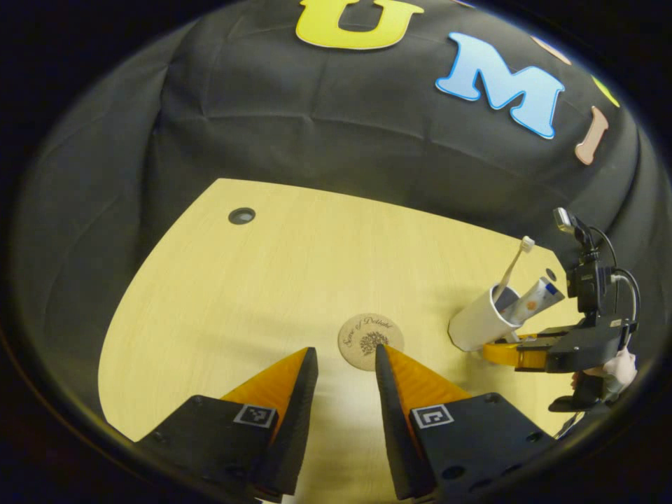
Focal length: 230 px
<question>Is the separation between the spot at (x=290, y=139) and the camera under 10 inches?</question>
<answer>Nope</answer>
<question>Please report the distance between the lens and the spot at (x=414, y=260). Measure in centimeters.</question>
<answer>About 40.9 centimeters</answer>
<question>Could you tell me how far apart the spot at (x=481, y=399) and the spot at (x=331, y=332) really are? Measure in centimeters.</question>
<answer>About 23.7 centimeters</answer>
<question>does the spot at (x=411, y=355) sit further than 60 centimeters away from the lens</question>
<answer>Nope</answer>
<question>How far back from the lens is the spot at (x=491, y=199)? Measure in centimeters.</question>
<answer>About 55.8 centimeters</answer>
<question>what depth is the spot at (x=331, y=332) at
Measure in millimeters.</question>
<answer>About 279 millimeters</answer>
